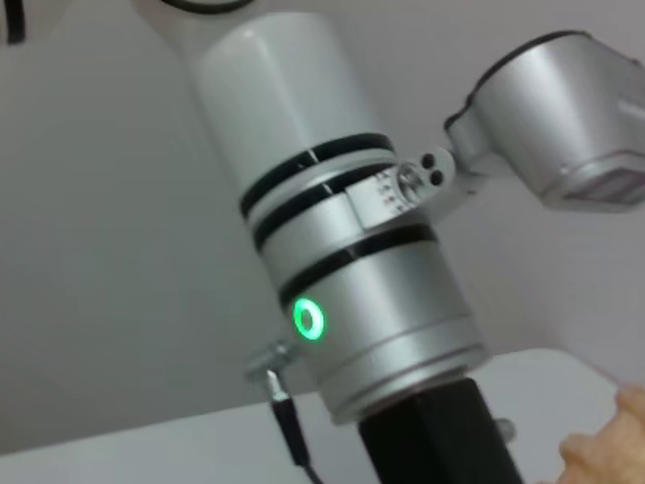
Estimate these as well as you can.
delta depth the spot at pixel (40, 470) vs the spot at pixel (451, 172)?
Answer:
Roughly 392 millimetres.
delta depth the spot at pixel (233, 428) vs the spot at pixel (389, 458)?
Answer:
Roughly 426 millimetres.
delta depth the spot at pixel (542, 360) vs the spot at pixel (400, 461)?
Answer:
Roughly 516 millimetres.
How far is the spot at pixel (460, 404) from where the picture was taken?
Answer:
Roughly 309 millimetres.
